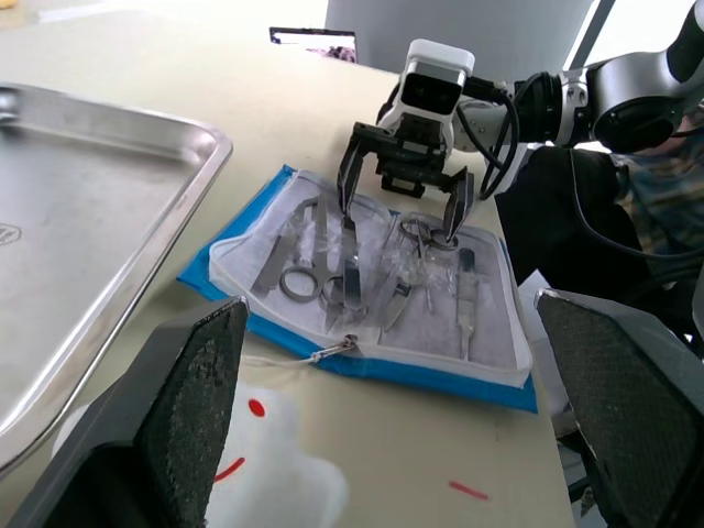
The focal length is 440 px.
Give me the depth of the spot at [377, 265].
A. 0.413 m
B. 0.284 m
B
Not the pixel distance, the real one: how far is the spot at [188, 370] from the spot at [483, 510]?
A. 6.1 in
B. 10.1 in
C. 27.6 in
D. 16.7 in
A
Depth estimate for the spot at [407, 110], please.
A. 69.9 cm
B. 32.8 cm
B
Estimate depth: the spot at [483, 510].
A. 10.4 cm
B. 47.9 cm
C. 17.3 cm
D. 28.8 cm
C
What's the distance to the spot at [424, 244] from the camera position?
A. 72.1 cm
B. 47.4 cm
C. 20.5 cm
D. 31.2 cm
D
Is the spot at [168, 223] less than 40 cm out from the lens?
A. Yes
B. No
A
